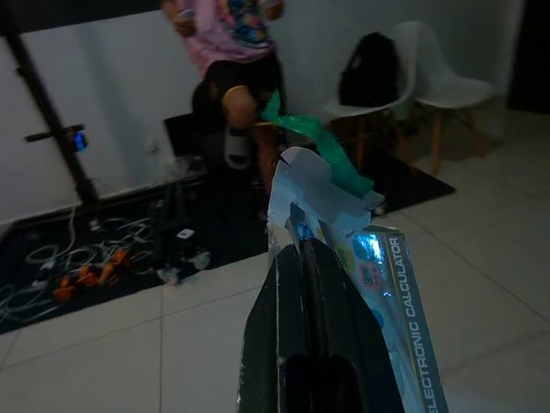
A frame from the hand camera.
> Let me know the depth of pixel [340, 272]. Give it in millimeters. Digits only.
88
> Give me the range from the camera to pixel [209, 58]. Give it in millimeters. Digits only.
1239
> Would you say pixel [423, 350] or pixel [79, 275] is farther from the camera?
pixel [79, 275]
> Who's closer to the camera, pixel [342, 223] or pixel [375, 367]?
pixel [375, 367]
> Estimate depth: pixel [310, 257]. Give it in millimeters. Digits only.
94
